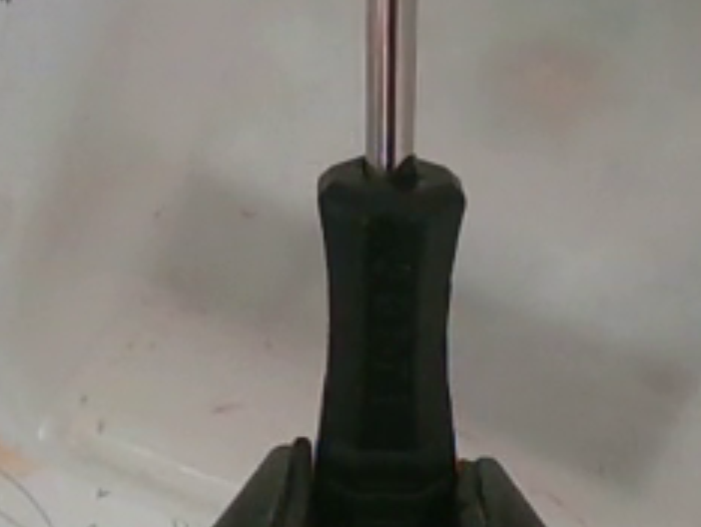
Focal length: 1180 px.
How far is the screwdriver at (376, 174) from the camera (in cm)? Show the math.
Physical size ~ 1.4 cm
Endpoints: (325, 174), (454, 175)
Apparent size = sqrt((454 - 325)**2 + (175 - 174)**2) = 129 px
Depth = focal length * physical size / apparent size = 1180 * 1.4 / 129 = 12.8 cm
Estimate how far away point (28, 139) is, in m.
0.214
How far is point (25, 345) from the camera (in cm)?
22.7
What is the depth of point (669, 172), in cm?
20.3
